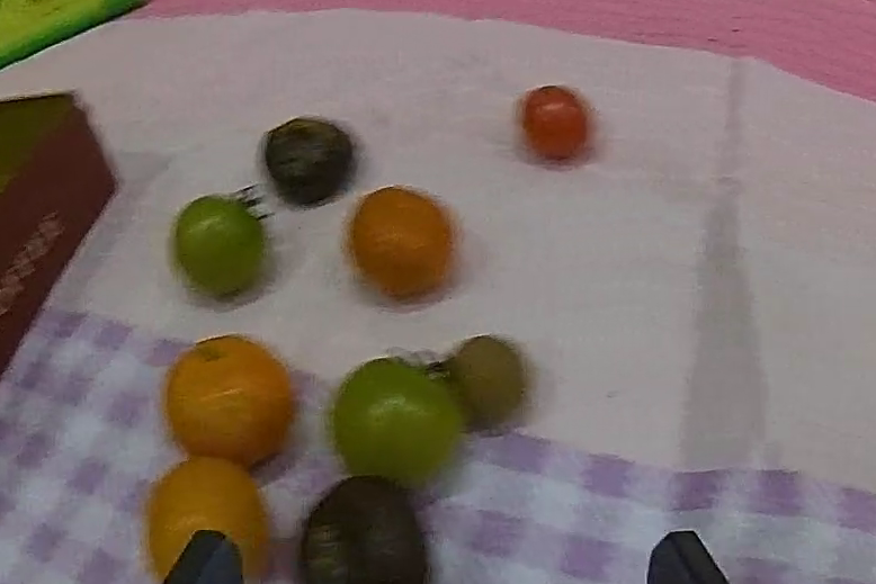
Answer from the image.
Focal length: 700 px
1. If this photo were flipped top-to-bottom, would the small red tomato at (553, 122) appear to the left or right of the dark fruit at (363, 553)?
right
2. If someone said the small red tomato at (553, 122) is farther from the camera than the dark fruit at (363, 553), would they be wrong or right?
right
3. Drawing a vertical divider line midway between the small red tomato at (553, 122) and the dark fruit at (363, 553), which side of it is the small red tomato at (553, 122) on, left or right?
right
